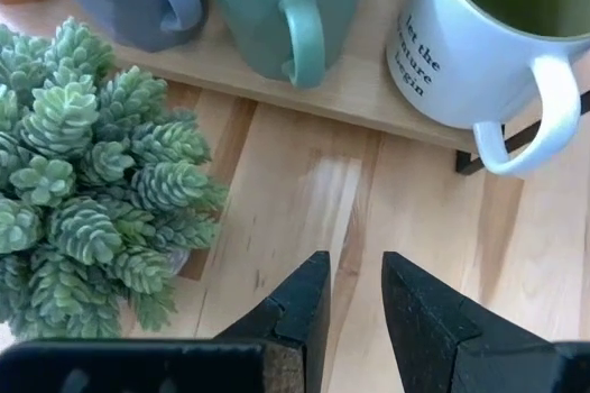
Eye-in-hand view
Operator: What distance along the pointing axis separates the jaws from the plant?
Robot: approximately 0.042 metres
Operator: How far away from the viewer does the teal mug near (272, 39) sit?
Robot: approximately 0.188 metres
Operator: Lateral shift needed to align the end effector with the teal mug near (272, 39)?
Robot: 0.040 metres to the left
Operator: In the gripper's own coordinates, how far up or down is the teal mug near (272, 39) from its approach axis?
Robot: 0.072 metres up
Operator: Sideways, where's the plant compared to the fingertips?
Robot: 0.106 metres to the left
